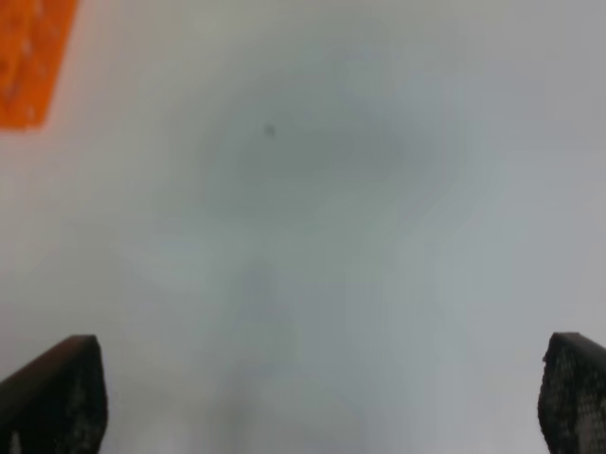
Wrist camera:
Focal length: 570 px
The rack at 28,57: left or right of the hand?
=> left
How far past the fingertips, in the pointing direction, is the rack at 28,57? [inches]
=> 11.9
